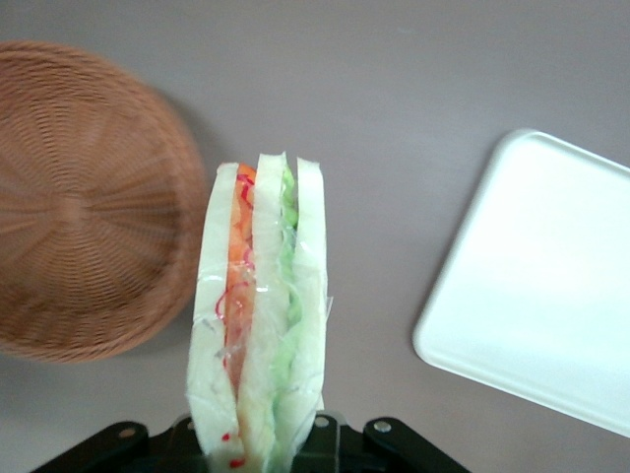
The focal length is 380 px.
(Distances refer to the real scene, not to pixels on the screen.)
The straight-line distance between the spot at (368, 425) and the spot at (376, 138) is 12 inches.
Between the spot at (452, 286) and the spot at (531, 166), the distance is 6 inches.
Comparing the spot at (601, 295) with the spot at (368, 425), the nearer to the camera is the spot at (368, 425).
The distance from the camera to the spot at (219, 23) is 14 inches.
The spot at (303, 16) appears at a camera distance of 14 inches.
Looking through the camera, the spot at (531, 166) is about 15 inches away.
The estimated depth of the spot at (376, 138) from the camera is 15 inches.
